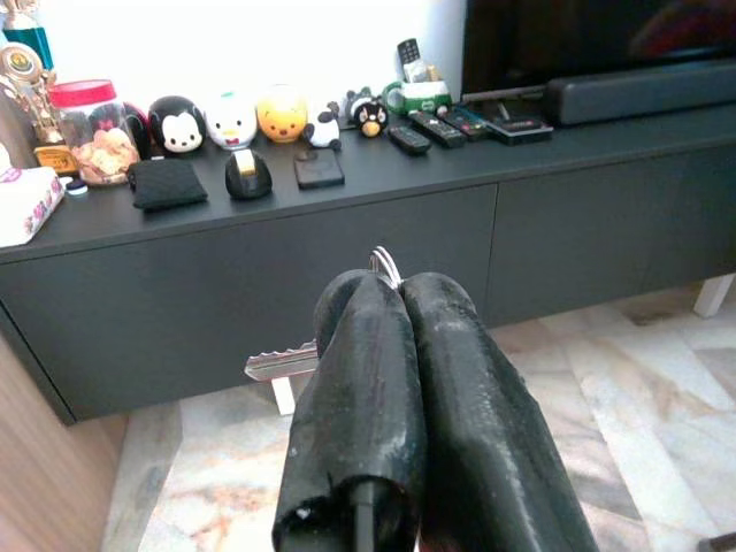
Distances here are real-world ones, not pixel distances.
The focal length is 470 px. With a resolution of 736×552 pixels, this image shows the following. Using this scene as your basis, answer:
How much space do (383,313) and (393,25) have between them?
3.449 feet

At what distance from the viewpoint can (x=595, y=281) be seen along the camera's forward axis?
3.098 ft

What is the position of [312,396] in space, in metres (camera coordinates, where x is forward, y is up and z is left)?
(0.062, -0.017, 0.007)

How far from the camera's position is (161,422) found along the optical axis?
1057 millimetres

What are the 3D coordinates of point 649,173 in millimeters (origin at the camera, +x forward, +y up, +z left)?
(832, 169, -516)

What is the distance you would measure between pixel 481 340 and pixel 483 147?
83.8 centimetres

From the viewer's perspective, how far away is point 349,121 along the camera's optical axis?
994 mm

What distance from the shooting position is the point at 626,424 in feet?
3.18

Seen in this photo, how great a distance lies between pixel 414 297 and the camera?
0.09m

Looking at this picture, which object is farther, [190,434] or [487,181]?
[190,434]

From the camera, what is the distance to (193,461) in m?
0.96

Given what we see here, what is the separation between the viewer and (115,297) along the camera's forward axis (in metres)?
0.69

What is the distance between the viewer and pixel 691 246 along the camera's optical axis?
0.96 metres

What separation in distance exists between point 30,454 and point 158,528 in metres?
0.29

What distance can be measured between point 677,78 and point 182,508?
129.8 centimetres

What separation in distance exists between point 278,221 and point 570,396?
2.553 ft

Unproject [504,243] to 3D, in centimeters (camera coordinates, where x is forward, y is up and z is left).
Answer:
(83.2, 4.2, -25.1)

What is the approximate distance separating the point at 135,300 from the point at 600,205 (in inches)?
31.93

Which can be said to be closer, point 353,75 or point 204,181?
point 204,181

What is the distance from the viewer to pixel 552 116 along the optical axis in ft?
3.04
